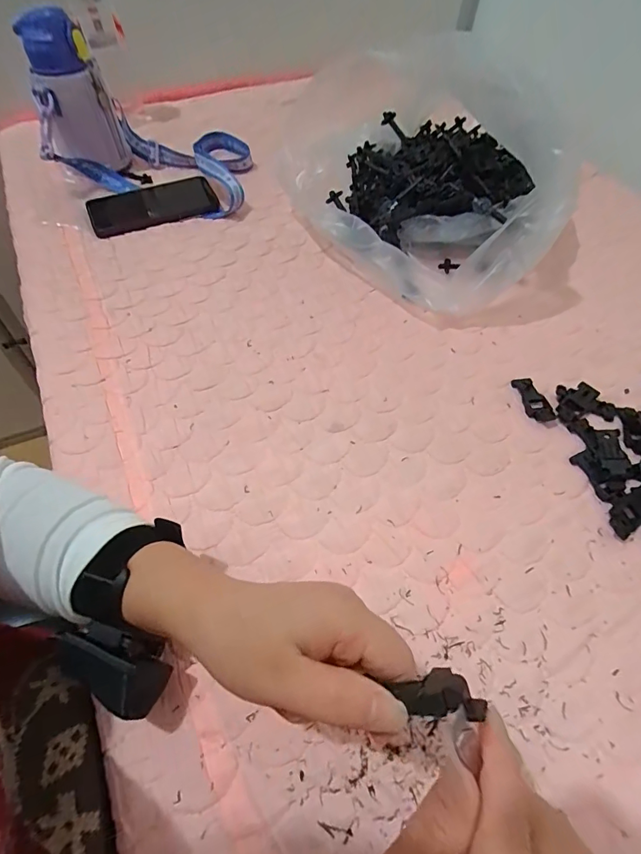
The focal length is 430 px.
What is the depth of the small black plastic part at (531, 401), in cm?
40.8
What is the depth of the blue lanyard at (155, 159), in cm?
59.3
